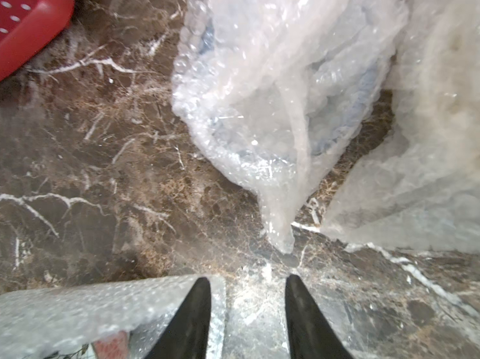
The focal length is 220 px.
Camera view: the bubble wrap @ (286, 50) left or right of the gripper? Format: JSON Answer: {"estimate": "right"}
wrist camera vertical offset from the tool axis to the bubble wrap @ (286, 50)
(Unit: centimeters) Format: JSON Positive means up. Answer: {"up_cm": 8.7}
Is the gripper going to be short of the bubble wrap @ (286, 50) even after moving 4 centimetres in the direction it points? Format: JSON Answer: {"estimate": true}
